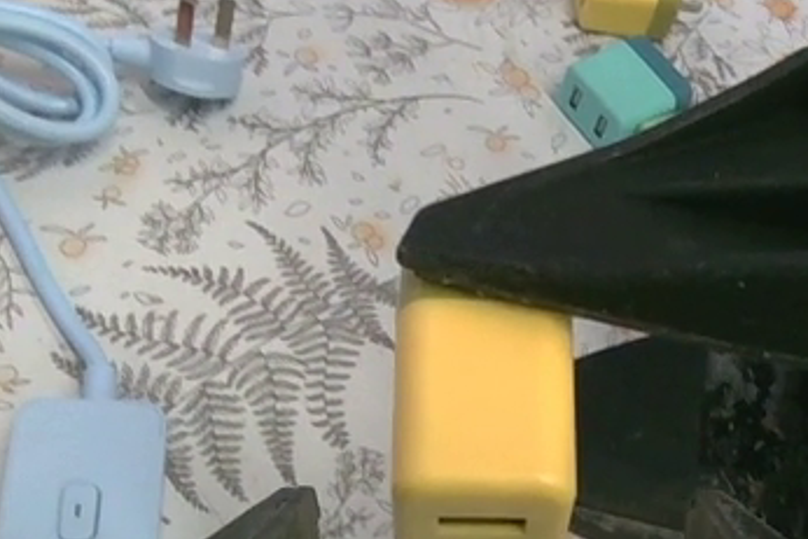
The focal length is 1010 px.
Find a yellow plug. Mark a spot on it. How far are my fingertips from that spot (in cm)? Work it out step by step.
Where the fingertips would meet: at (504, 513), depth ≈ 14.9 cm
Yellow plug: at (482, 446), depth ≈ 14.0 cm
Ahead = object depth - fingertip depth = 14.0 - 14.9 = -0.9 cm
Right of the fingertips ≈ -0.3 cm
Down from the fingertips ≈ -1.0 cm
Total distance = √(ahead² + right² + down²) = √((-0.9)² + (-0.3)² + (-1.0)²) = 1.4 cm
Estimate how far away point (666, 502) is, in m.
0.18
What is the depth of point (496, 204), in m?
0.15
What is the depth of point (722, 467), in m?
0.19
